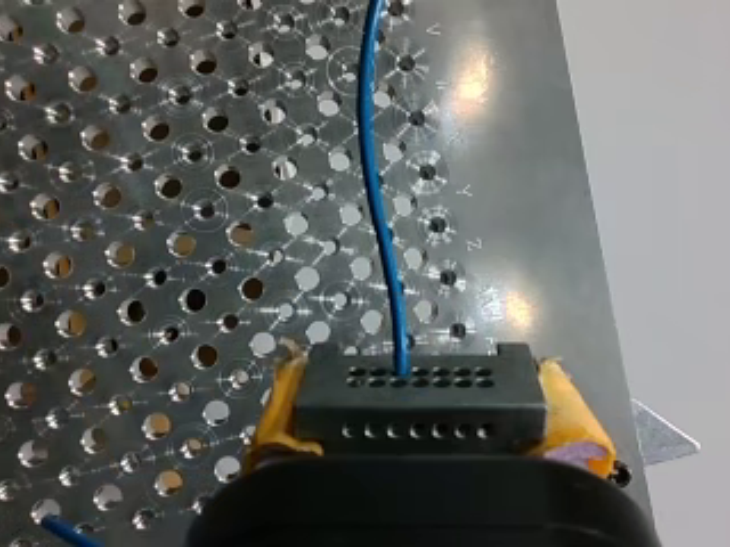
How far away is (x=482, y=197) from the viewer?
0.254 metres

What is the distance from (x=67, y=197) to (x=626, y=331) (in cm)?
21.5

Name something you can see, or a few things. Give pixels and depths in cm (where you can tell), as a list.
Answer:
- blue cable [379,206]
- black connector [418,399]: 10.6 cm

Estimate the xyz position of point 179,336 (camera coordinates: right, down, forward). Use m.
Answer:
(-0.064, 0.022, 0.241)

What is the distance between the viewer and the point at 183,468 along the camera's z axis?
23.9 cm

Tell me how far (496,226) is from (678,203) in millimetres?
84

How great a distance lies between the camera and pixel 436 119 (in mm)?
253

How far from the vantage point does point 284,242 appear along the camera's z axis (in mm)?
245

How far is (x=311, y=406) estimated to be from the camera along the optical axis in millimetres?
105

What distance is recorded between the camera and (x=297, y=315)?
9.65 inches

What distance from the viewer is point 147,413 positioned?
23.9 cm

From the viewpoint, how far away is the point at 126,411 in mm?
238

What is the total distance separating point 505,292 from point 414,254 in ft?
0.123

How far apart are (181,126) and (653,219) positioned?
18.6cm

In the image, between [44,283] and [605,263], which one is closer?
[44,283]

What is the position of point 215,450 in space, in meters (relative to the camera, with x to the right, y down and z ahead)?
(-0.052, 0.061, 0.240)

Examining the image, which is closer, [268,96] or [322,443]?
[322,443]

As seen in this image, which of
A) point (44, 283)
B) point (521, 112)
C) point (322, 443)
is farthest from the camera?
point (521, 112)
